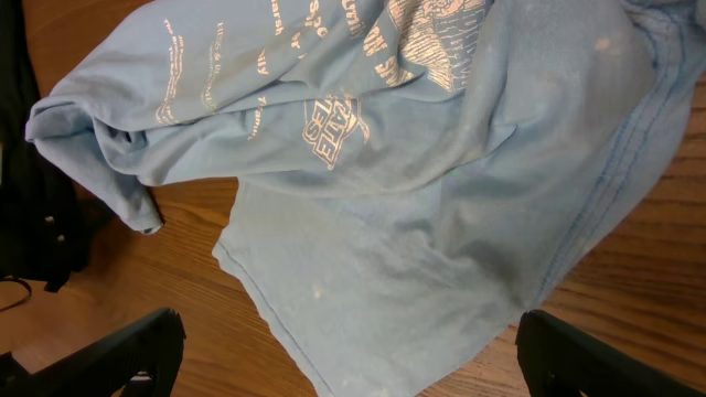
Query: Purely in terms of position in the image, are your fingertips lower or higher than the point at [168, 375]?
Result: higher
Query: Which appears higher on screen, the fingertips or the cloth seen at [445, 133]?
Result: the cloth seen at [445, 133]
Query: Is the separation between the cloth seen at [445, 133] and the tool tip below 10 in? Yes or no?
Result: yes
